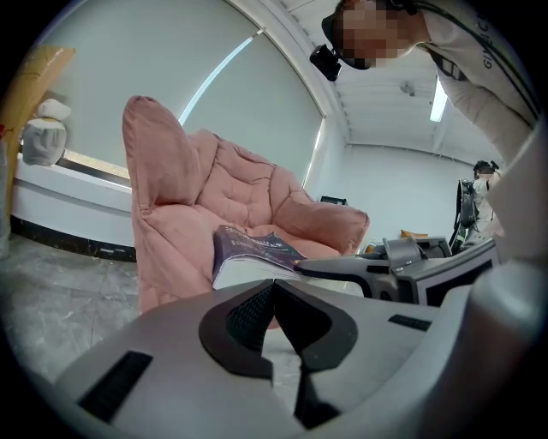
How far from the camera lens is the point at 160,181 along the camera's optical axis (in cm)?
12.5

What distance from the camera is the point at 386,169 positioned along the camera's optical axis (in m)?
2.017

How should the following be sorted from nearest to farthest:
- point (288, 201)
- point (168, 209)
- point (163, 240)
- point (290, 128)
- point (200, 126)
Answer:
1. point (163, 240)
2. point (168, 209)
3. point (288, 201)
4. point (200, 126)
5. point (290, 128)

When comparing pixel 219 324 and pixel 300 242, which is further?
pixel 300 242

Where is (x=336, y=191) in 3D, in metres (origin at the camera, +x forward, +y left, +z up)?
(2.559, -1.371, 0.546)

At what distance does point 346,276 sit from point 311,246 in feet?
0.685

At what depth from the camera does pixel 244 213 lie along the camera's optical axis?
0.548m

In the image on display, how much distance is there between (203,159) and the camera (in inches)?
18.54

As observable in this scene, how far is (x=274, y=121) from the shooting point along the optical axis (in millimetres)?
1222

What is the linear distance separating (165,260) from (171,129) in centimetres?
17.0

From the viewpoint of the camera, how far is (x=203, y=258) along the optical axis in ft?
0.404

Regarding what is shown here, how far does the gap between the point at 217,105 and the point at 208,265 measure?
1.176 meters

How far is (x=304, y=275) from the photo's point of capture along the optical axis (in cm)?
14.3

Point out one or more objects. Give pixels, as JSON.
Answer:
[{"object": "book", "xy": [253, 249]}]

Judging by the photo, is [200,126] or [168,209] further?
[200,126]

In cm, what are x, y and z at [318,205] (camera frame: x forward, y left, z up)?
(42.6, -15.6, 4.1)

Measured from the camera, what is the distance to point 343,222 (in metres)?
0.327

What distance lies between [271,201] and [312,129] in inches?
73.93
